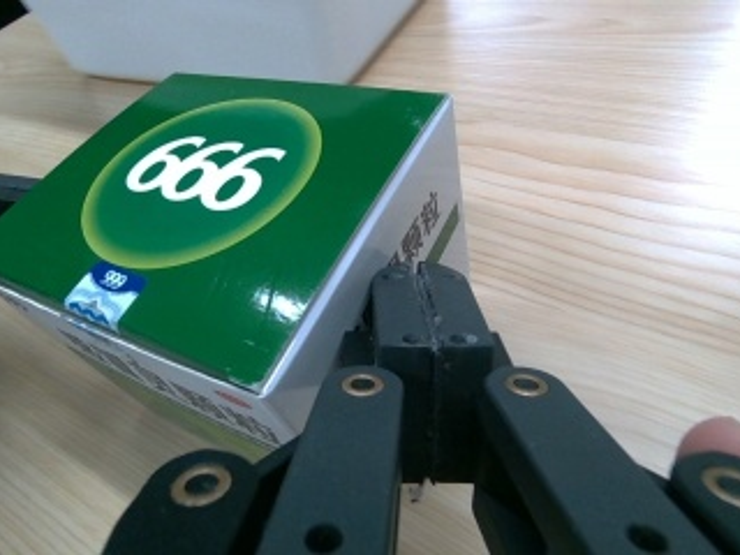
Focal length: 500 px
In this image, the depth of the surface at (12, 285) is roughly 0.097 meters.
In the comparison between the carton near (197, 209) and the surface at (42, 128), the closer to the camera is the carton near (197, 209).
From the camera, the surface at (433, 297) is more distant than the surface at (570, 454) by 0.031 meters.
